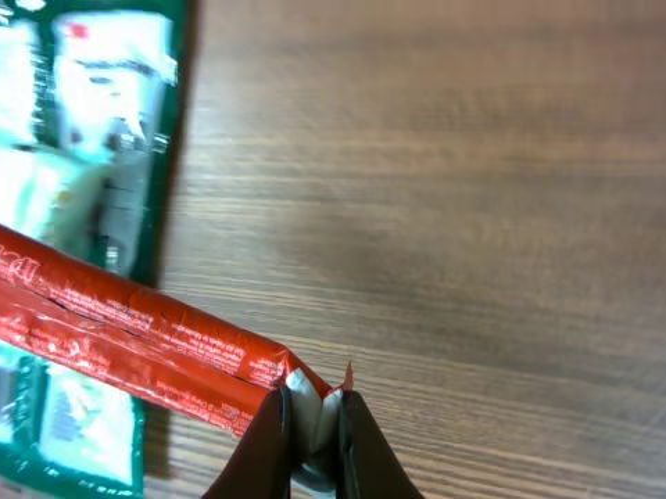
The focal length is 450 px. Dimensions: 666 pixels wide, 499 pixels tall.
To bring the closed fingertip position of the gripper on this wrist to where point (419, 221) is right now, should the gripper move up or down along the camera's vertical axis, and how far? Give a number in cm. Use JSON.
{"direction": "up", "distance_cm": 4.7}

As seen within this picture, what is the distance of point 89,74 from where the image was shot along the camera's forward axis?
221 mm

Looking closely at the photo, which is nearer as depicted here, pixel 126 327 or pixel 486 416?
pixel 126 327

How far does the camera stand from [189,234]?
0.227 m

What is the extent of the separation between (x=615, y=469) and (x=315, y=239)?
6.08 inches

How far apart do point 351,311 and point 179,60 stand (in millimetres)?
148

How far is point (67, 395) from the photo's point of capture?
0.775ft

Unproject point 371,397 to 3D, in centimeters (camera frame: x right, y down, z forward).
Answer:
(1.7, 6.8, 20.7)

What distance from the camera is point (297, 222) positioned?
21.2 centimetres

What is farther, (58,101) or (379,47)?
(58,101)

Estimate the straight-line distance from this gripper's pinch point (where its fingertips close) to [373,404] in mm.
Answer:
120

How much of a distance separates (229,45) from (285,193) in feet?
0.257

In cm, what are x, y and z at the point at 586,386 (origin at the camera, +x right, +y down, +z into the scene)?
(10.1, 5.5, 18.3)

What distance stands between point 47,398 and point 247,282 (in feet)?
0.440

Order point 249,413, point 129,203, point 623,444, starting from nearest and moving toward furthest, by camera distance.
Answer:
point 249,413, point 623,444, point 129,203

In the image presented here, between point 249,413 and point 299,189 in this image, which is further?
point 299,189

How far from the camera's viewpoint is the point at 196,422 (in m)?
0.232

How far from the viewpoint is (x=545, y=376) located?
0.187m

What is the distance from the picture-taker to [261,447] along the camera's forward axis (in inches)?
2.66

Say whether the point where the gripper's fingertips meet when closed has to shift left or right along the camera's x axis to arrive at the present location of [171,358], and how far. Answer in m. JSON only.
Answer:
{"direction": "left", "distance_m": 0.031}

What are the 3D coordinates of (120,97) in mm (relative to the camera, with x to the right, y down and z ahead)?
(-105, -75, 218)

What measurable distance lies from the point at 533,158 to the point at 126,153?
0.185 metres

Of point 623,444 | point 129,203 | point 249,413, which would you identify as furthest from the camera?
point 129,203

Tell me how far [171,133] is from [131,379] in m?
0.157

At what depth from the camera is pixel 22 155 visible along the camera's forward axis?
19.5 centimetres

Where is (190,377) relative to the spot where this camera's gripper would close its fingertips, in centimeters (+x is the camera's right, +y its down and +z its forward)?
(-2.7, -0.7, 0.1)

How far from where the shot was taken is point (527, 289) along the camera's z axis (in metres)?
0.187
